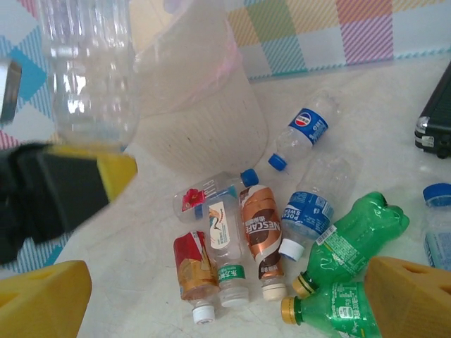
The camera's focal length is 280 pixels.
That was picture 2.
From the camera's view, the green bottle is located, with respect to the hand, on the right.
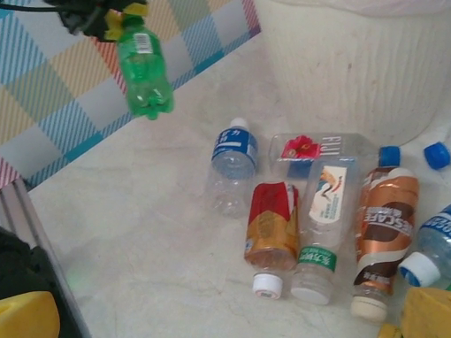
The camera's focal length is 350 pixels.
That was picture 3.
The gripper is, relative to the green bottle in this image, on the right.
